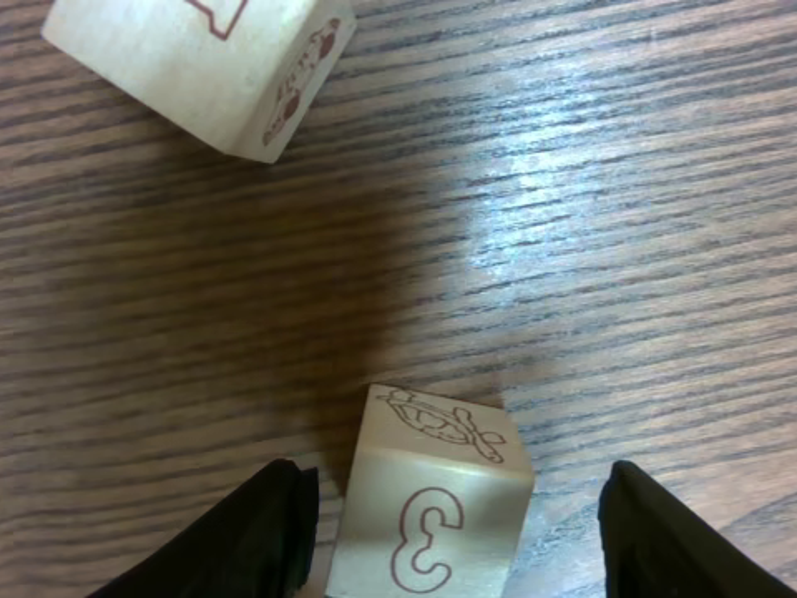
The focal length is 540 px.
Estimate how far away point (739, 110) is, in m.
0.11
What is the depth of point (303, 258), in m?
0.11
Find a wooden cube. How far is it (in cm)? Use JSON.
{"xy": [440, 490], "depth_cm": 8.7}
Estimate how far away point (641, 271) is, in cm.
11.4
